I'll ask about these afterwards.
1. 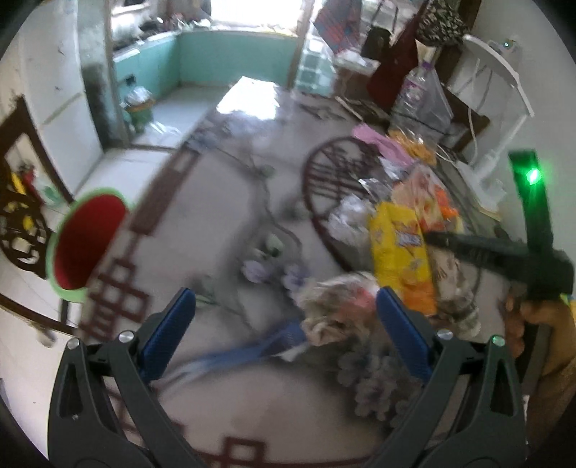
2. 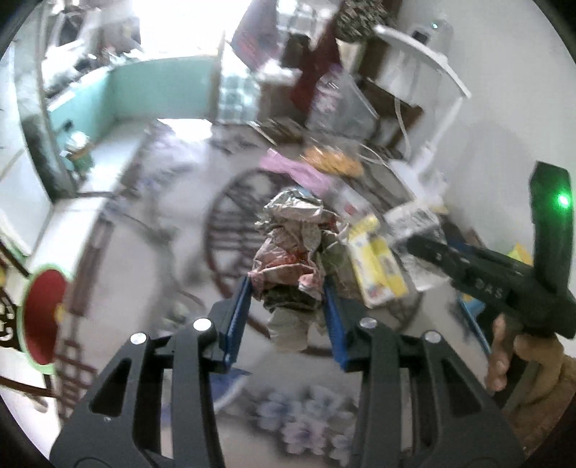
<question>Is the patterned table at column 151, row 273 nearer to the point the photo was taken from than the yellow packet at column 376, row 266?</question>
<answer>Yes.</answer>
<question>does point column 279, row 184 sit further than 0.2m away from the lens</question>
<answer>Yes.</answer>
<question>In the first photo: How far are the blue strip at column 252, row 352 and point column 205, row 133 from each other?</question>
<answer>0.386m.</answer>
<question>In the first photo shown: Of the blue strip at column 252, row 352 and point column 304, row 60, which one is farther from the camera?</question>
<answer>Point column 304, row 60.</answer>
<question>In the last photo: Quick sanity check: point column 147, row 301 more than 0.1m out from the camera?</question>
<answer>Yes.</answer>
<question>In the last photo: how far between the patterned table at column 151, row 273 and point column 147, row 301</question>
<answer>0.045m.</answer>
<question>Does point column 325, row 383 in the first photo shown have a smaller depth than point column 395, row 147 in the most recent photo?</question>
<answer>Yes.</answer>
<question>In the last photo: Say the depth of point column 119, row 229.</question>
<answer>0.305m.</answer>
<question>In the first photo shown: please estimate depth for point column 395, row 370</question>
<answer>0.203m.</answer>
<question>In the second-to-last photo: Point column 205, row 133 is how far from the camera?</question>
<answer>0.389m.</answer>
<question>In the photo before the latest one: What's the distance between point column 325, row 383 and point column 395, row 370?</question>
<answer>0.094m.</answer>
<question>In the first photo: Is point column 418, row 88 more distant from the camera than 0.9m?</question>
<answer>No.</answer>
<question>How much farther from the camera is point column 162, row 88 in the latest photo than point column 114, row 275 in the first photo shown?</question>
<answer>1.646m.</answer>
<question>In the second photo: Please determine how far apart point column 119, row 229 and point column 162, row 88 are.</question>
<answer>2.461m.</answer>
